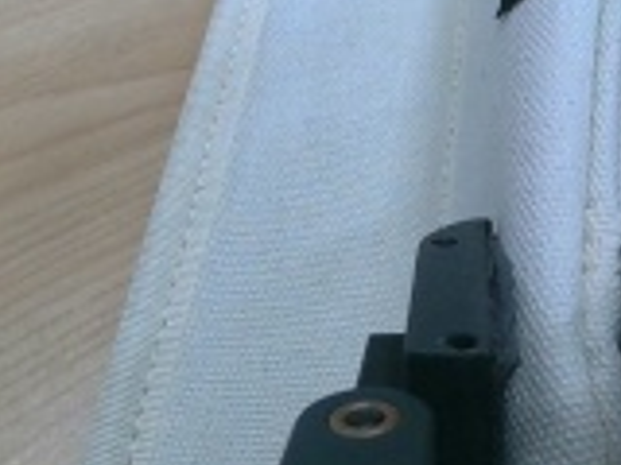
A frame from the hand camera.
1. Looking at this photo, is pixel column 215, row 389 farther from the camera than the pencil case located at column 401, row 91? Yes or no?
No.
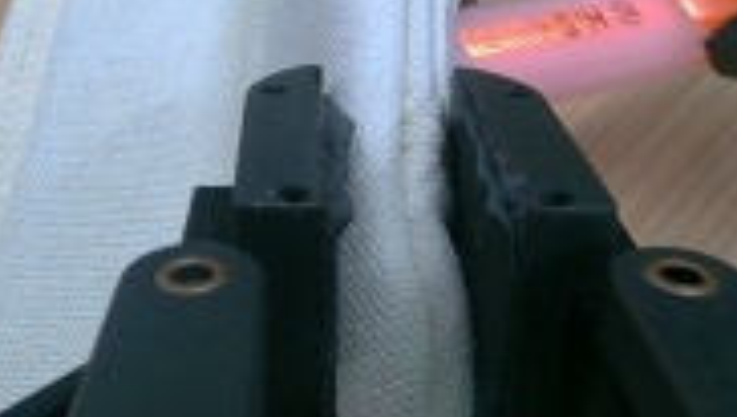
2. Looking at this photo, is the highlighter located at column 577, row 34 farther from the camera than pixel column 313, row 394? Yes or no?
Yes.
